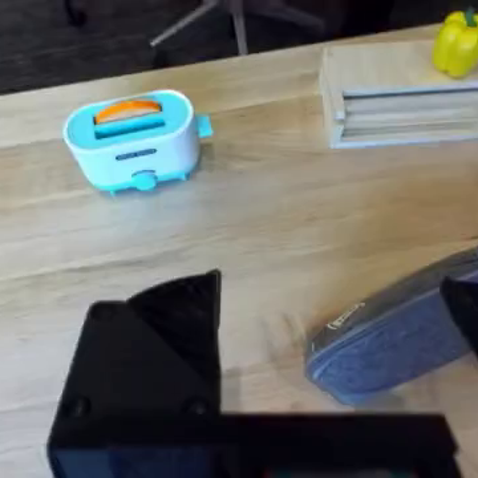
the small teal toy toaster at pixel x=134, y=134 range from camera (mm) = 492
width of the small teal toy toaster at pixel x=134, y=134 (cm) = 9.9
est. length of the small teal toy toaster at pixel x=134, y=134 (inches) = 5.7
